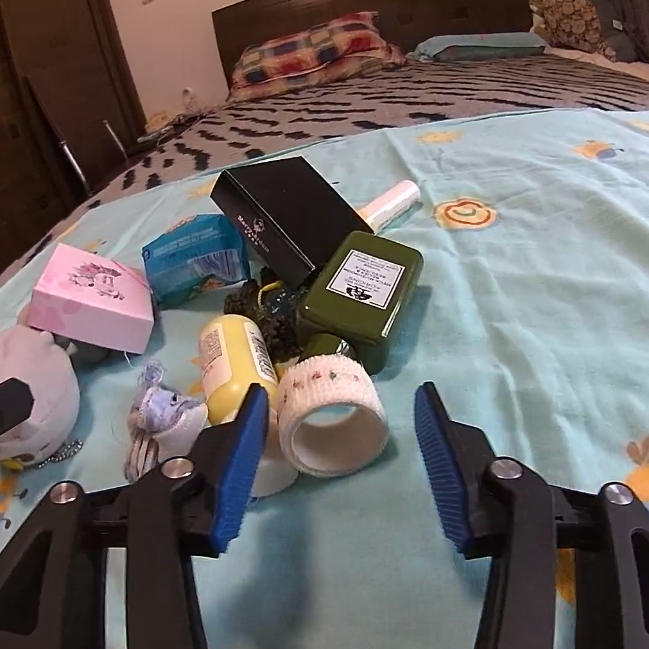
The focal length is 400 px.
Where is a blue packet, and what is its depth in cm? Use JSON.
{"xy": [201, 253], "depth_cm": 22.2}
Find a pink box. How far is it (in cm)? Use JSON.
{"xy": [94, 300], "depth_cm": 19.1}
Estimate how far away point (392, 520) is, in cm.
10.4
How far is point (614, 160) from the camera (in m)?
0.271
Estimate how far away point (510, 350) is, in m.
0.143
